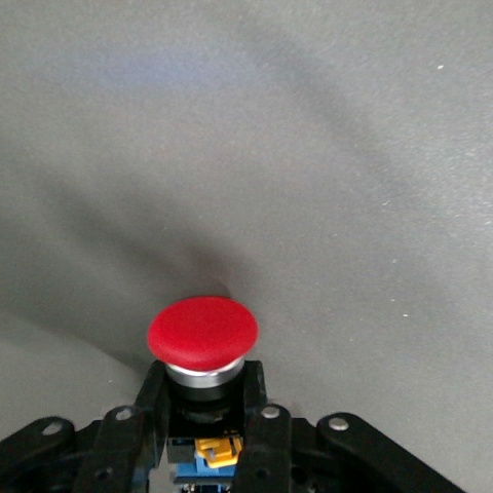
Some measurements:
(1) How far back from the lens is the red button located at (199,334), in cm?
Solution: 13.6 centimetres
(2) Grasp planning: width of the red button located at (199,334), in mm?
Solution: 38 millimetres
